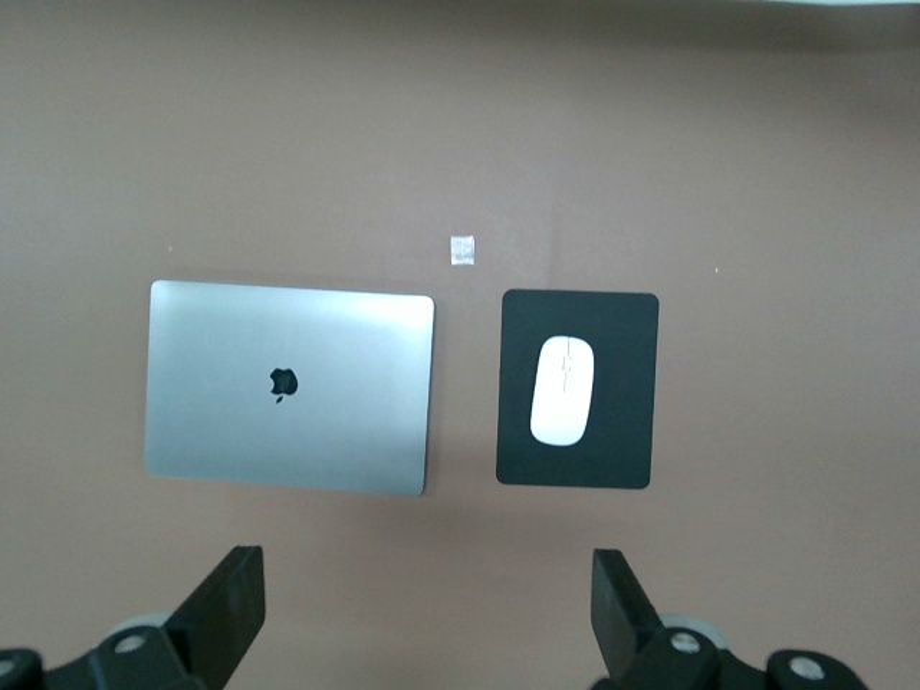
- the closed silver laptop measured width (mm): 210
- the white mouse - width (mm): 59
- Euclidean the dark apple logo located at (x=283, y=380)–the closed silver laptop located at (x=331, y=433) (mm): 75
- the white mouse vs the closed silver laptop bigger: closed silver laptop
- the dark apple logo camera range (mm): 589
